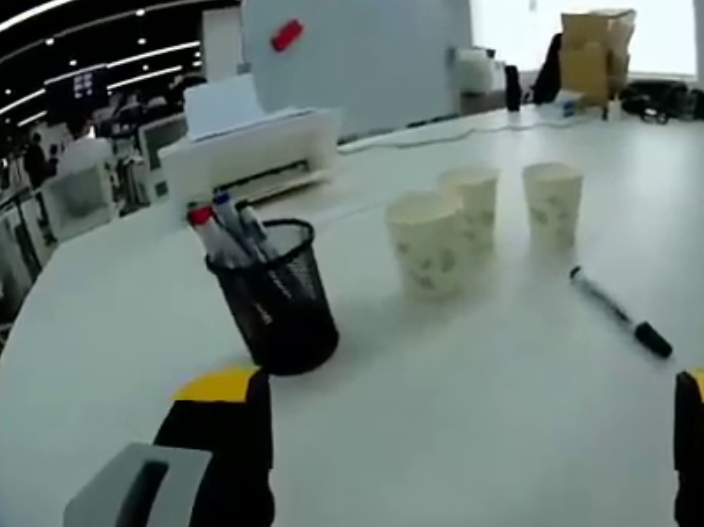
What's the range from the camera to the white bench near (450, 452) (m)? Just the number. 0.197
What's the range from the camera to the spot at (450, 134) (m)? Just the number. 1.078
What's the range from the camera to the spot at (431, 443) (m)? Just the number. 0.207
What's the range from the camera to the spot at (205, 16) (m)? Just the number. 4.551
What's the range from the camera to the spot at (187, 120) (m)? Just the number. 0.911
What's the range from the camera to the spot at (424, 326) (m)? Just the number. 0.310
